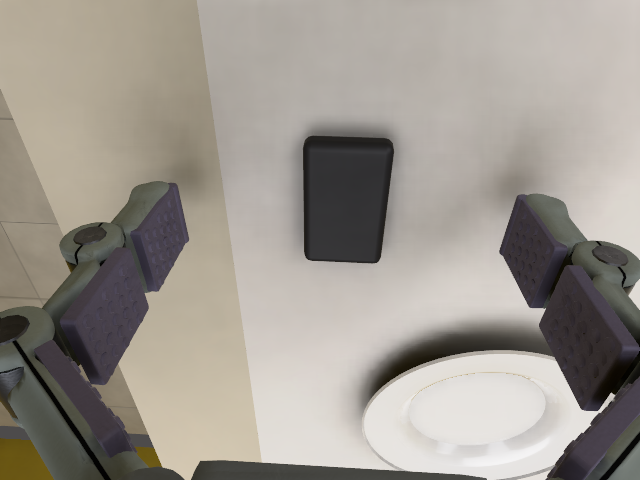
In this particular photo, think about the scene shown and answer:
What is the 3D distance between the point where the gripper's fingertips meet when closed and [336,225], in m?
0.015

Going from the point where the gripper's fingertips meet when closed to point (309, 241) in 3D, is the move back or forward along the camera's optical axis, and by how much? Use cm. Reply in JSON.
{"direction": "forward", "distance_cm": 2.0}

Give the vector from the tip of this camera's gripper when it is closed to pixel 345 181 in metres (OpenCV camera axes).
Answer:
(0.001, -0.012, 0.004)

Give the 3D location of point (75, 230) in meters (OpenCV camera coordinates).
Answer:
(-0.064, -0.002, 0.112)

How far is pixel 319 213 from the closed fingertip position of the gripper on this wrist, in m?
0.014

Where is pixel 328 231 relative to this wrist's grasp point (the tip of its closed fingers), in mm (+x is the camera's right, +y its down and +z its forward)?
(-4, 5, 16)

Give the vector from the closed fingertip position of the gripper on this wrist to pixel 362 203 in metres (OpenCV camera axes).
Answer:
(0.007, -0.005, 0.009)

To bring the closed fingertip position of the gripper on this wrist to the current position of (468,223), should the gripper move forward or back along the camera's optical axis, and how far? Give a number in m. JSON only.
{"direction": "forward", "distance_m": 0.022}

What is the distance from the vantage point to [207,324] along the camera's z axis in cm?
20.3

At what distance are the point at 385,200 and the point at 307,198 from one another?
0.089ft

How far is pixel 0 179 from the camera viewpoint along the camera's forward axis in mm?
1106

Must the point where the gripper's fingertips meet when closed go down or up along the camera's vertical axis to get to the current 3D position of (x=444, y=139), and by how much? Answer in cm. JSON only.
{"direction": "up", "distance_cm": 2.6}

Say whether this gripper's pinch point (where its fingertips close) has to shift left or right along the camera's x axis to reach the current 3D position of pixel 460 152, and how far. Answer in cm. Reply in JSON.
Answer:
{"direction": "right", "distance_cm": 4.0}

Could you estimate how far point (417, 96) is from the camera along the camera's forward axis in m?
0.134

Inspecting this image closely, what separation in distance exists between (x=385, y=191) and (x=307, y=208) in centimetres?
2.8

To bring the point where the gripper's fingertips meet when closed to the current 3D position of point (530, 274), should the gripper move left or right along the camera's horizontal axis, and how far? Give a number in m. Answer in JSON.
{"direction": "right", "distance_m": 0.052}

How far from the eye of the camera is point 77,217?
0.557 ft

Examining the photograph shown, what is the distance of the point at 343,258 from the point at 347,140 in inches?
1.84

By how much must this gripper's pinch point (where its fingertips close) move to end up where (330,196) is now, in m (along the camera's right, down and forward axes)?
(-0.004, -0.007, 0.008)

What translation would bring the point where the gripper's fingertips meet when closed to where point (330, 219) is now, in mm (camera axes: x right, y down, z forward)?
(-4, 0, 13)
